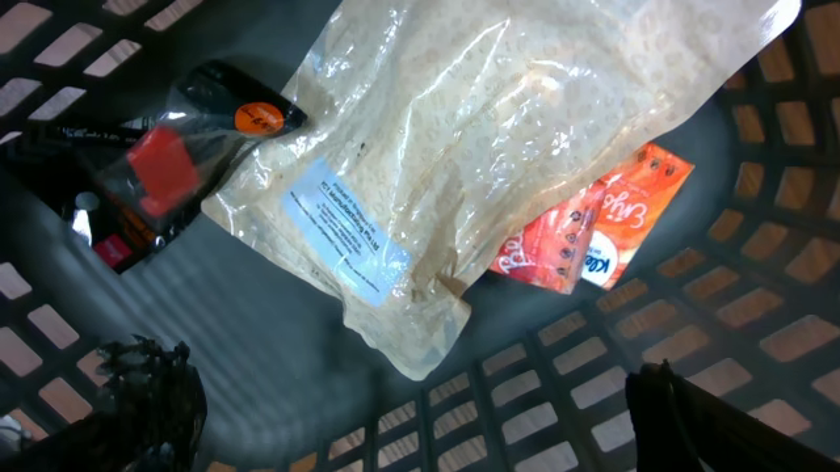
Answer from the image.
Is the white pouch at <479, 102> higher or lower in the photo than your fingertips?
higher
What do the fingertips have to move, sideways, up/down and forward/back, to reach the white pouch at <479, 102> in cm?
right 2.5, then up 4.4, then forward 11.2
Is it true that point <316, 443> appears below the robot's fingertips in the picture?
yes
